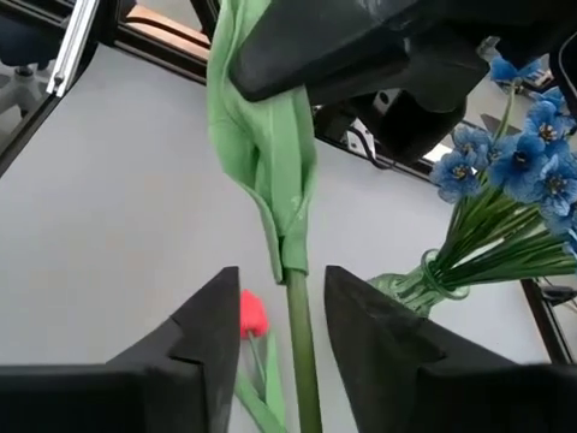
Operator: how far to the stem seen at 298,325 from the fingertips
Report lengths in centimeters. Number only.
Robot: 2.3
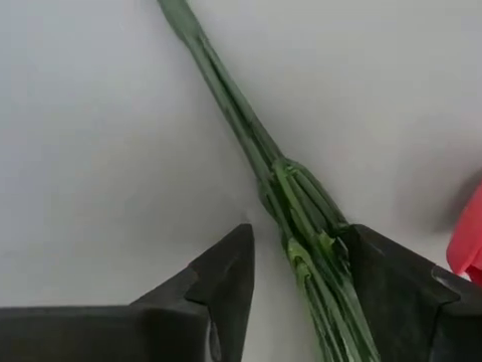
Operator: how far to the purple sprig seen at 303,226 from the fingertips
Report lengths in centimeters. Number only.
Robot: 0.7
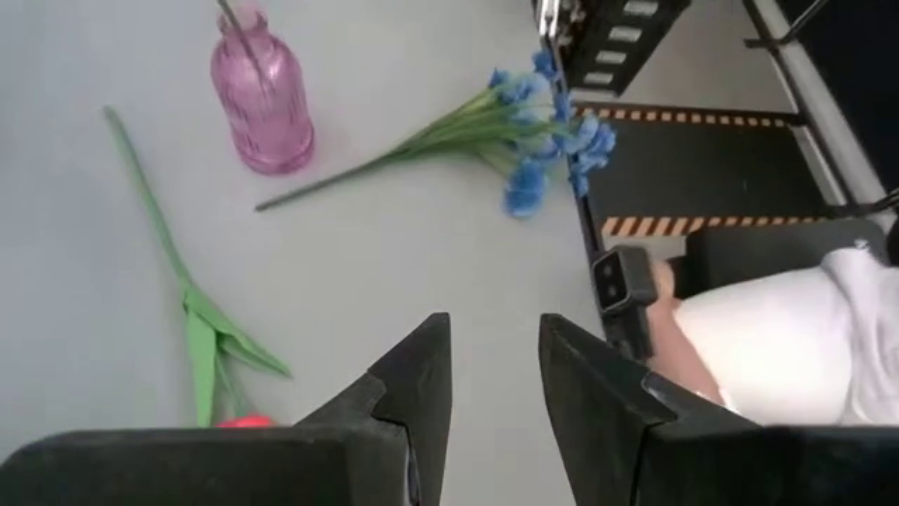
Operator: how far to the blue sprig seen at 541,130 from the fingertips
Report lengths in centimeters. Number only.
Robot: 31.9
